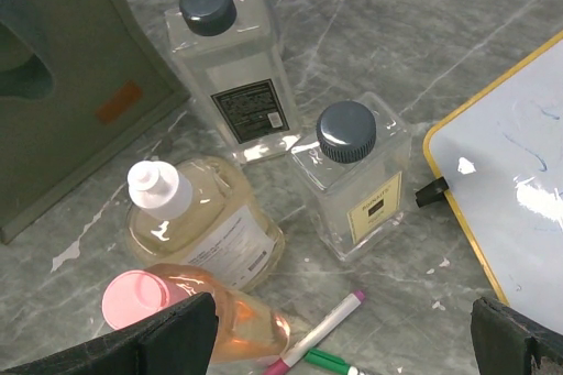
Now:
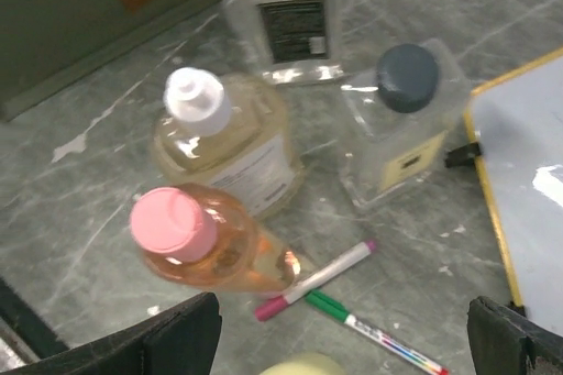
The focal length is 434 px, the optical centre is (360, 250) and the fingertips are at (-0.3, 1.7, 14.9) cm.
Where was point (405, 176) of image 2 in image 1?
[376, 222]
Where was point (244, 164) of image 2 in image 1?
[216, 238]
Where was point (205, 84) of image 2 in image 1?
[160, 172]
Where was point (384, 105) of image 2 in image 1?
[329, 159]
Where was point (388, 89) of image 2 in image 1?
[331, 144]
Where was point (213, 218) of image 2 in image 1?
[184, 292]
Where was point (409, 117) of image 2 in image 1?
[356, 165]
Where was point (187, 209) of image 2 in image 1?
[154, 287]
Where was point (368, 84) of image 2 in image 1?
[314, 143]
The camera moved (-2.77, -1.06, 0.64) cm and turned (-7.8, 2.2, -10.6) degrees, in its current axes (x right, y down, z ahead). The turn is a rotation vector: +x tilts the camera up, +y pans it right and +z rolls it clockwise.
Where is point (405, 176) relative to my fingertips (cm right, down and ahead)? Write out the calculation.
Match in image 1: (376, 222)
Lens distortion: small
Corrected for the turn = (376, 222) rotated by (7.8, -2.2, 10.6) degrees = (370, 164)
Shift in x = 370 - 405 = -35 px
Pixels from centre = 370 - 360 = 10 px
Depth = (focal length * move right - pixels from centre * move ahead) / shift = (434 * (-2.77) - 10 * 0.64) / (-35) = (-1202.18 - 6.4) / (-35) = -1208.58 / (-35) = 34.5 cm
Right of the camera = (x - centre x) * depth / focal length = (405 - 360) * 34.5 / 434 = 3.6 cm
Down from the camera = (y - centre y) * depth / focal length = (176 - 250) * 34.5 / 434 = -5.9 cm
From the fingertips = (right, down, depth) - fingertips = (3.6, -5.9, 34.5) - (-0.3, 1.7, 14.9) = (3.9, -7.6, 19.6) cm
Between the fingers? no
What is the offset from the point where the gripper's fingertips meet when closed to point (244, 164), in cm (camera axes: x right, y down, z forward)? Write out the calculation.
Match in image 1: (216, 238)
Lens distortion: small
Corrected for the turn = (216, 238) rotated by (7.8, -2.2, 10.6) degrees = (205, 149)
Shift in x = 205 - 244 = -39 px
Pixels from centre = 205 - 360 = -155 px
Depth = (focal length * move right - pixels from centre * move ahead) / shift = (434 * (-2.77) - (-155) * 0.64) / (-39) = (-1202.18 - (-99.2)) / (-39) = -1102.98 / (-39) = 28.3 cm
Right of the camera = (x - centre x) * depth / focal length = (244 - 360) * 28.3 / 434 = -7.6 cm
Down from the camera = (y - centre y) * depth / focal length = (164 - 250) * 28.3 / 434 = -5.6 cm
From the fingertips = (right, down, depth) - fingertips = (-7.6, -5.6, 28.3) - (-0.3, 1.7, 14.9) = (-7.3, -7.3, 13.4) cm
Between the fingers? no
